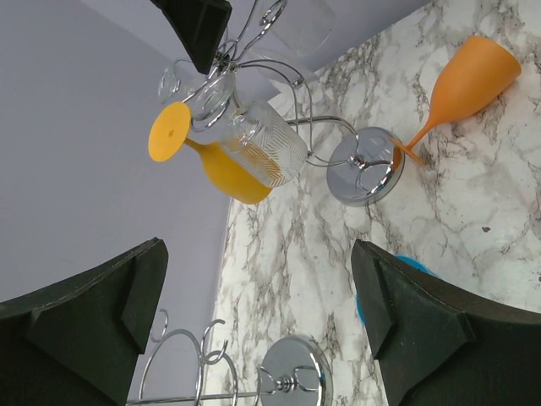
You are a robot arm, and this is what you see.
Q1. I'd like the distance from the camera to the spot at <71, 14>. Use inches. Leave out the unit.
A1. 27.1

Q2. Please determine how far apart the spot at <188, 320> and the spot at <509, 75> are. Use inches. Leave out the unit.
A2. 28.4

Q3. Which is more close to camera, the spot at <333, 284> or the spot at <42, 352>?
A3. spot at <42, 352>

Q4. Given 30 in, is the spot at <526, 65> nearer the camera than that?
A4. Yes

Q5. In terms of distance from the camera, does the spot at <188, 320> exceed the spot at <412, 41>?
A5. Yes

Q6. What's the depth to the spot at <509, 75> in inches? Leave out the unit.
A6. 16.6

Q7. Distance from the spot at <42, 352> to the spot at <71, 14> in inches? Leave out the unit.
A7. 33.2

